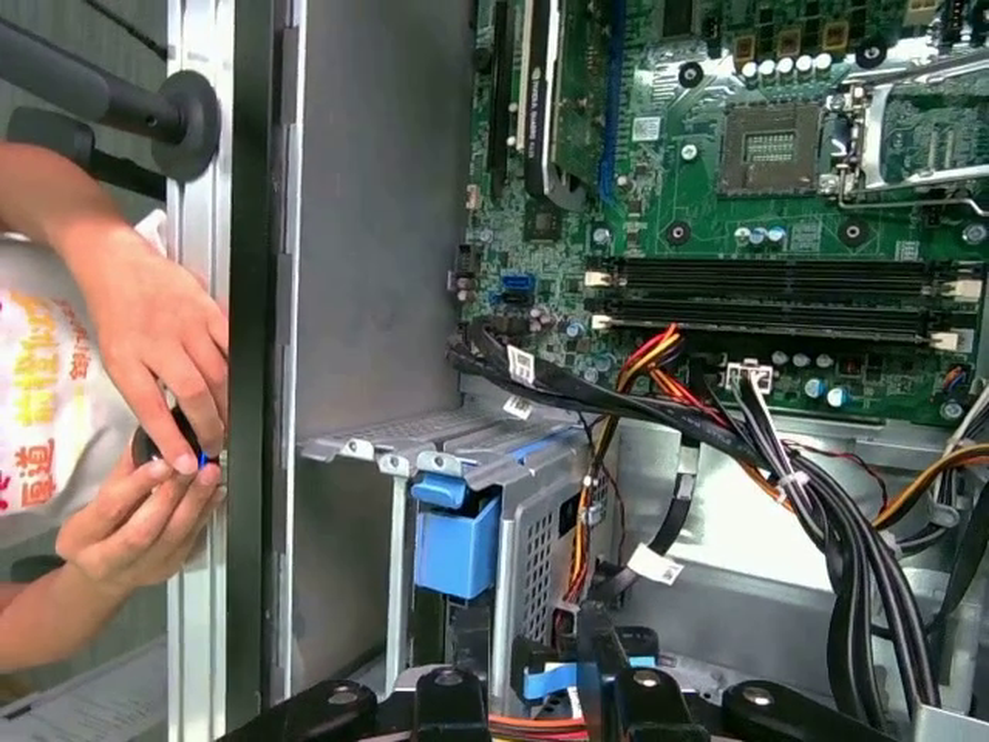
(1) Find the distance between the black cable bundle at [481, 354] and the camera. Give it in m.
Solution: Approximately 0.294 m.
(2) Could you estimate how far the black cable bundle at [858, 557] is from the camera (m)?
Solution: Approximately 0.206 m.
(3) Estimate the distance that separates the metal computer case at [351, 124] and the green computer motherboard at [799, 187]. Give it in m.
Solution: Approximately 0.198 m.
